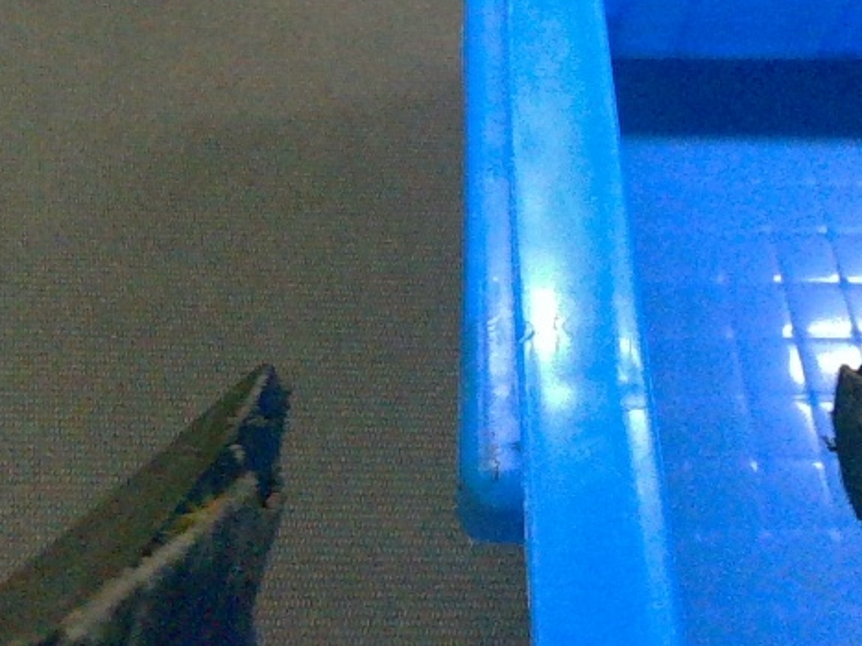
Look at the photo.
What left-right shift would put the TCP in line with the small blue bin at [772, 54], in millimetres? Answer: 108 millimetres right, approximately.
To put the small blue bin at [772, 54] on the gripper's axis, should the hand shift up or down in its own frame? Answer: Go down.
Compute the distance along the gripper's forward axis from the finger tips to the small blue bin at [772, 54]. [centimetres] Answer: Still 24.0 centimetres.
